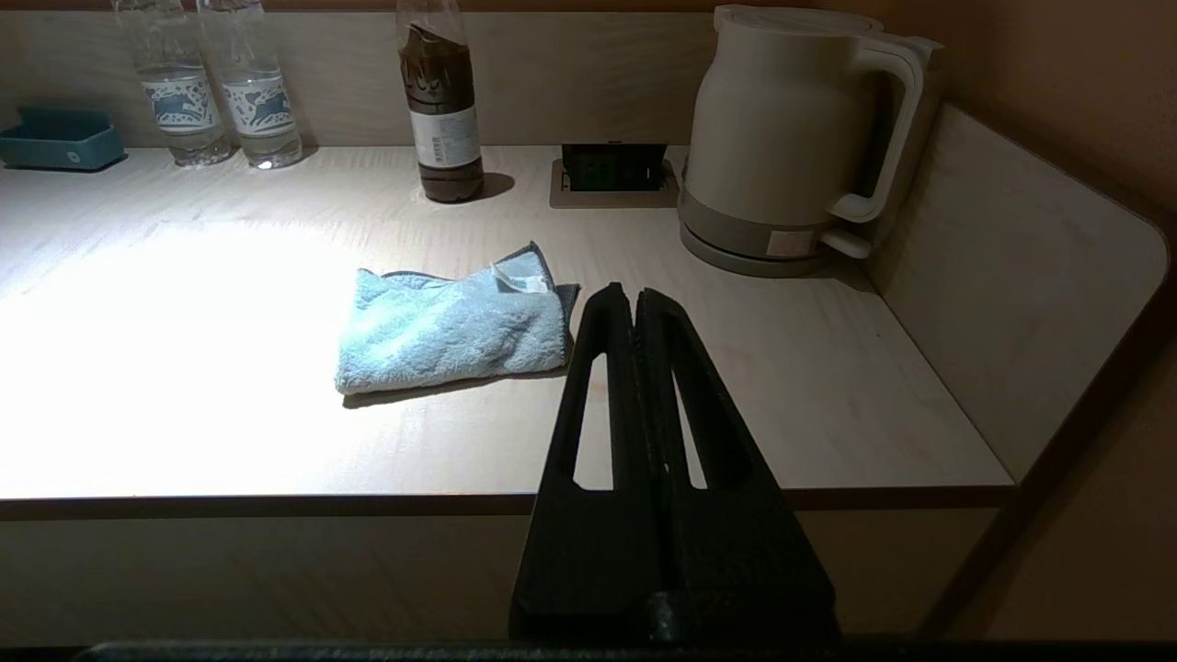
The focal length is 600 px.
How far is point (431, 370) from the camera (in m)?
0.39
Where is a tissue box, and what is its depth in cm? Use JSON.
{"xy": [62, 139], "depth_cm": 67.6}
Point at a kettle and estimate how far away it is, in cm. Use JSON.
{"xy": [770, 203], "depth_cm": 46.2}
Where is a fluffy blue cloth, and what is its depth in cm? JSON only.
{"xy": [439, 329], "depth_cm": 39.3}
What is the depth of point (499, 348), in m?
0.40
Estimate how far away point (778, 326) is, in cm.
45.2
